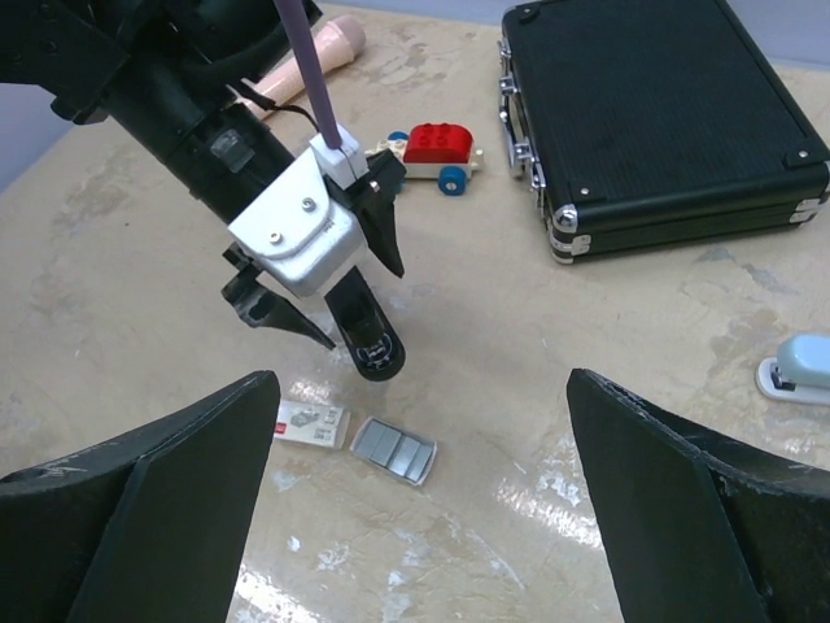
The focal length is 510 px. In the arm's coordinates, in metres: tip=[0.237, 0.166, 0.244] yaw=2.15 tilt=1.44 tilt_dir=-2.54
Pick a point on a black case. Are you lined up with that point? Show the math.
Black case: at (655, 130)
Going straight down, the gripper lands at: (488, 526)
Gap right in the image ≈ 0.157 m
Gap up in the image ≈ 0.281 m
Image right, in the arm's axes = (cos(yaw), sin(yaw)) = (cos(2.15), sin(2.15)) = (-0.547, 0.837)
Image up, in the arm's axes = (-sin(yaw), cos(yaw)) = (-0.837, -0.547)
Move = gap right · image right + gap up · image up = 0.157 · (-0.547, 0.837) + 0.281 · (-0.837, -0.547) = (-0.321, -0.022) m
Target = tip + move = (0.237, 0.166) + (-0.321, -0.022) = (-0.084, 0.144) m
Distance to move = √((-0.321)² + (-0.022)²) = 0.322 m
Lined up (within 0.02 m)? 0.322 ≥ 0.02, so no
